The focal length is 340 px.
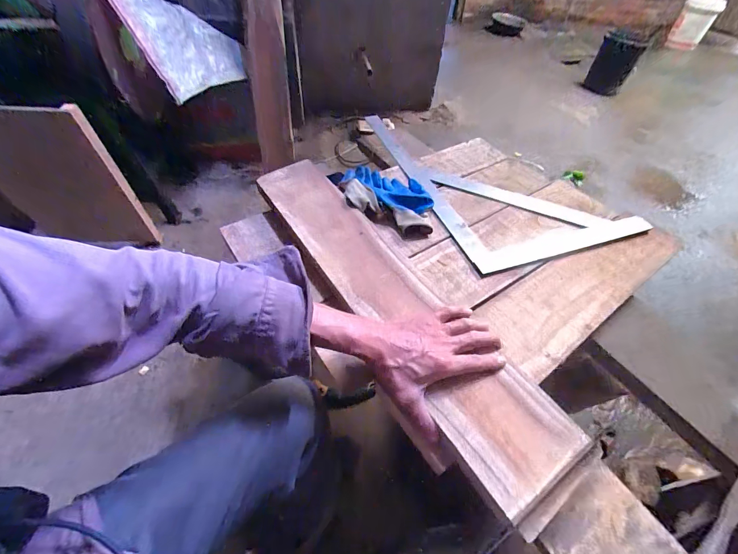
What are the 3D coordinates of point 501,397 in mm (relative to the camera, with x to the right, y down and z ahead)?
(161, 147, 407)

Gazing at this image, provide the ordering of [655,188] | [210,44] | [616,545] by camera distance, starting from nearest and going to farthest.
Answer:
[616,545] → [210,44] → [655,188]

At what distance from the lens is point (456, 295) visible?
545mm

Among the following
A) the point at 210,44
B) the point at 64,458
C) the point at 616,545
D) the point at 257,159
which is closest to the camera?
the point at 616,545

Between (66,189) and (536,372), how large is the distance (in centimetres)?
132.5

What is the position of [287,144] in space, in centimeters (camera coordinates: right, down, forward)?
(-35.4, -58.0, 146.5)

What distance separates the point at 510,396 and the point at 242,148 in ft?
4.740

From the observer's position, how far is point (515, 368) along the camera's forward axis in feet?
1.421

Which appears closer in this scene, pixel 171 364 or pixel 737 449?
pixel 737 449

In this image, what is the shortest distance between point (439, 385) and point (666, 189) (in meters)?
1.899

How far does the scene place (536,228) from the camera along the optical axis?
65.5 centimetres

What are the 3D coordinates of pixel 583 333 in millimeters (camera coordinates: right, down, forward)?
(328, 86, 514)

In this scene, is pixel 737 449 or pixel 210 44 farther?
pixel 210 44

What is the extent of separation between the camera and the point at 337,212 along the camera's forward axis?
1.974ft

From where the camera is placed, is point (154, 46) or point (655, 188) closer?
point (154, 46)

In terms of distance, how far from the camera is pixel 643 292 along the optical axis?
1.189 m

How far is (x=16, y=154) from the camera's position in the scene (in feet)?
3.047

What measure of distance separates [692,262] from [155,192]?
2117mm

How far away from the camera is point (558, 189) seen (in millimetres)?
743

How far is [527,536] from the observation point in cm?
32.5

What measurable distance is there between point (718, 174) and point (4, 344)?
2.864 m

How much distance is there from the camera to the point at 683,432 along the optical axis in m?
0.496

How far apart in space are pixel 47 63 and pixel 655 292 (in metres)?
2.031
